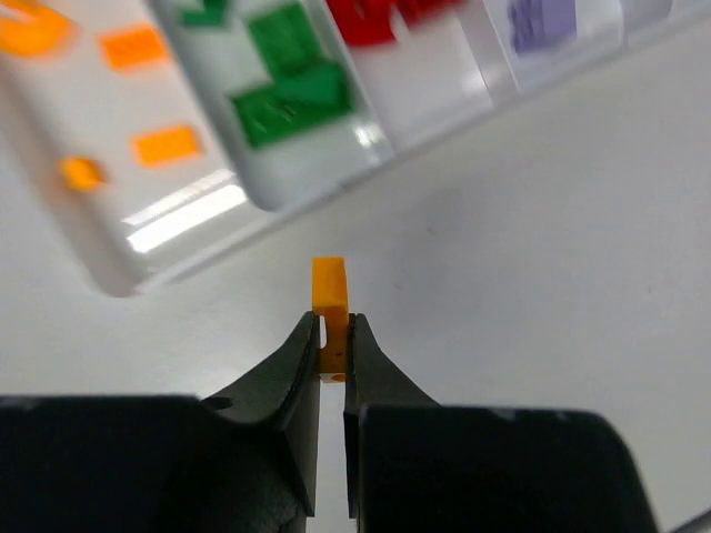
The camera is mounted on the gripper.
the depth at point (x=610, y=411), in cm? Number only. 32
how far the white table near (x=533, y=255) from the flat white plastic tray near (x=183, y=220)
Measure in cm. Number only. 23
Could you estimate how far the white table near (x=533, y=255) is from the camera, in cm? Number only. 29
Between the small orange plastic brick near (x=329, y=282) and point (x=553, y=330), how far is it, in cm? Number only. 23
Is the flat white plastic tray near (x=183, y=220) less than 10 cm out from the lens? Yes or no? no
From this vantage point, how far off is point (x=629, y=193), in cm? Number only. 30
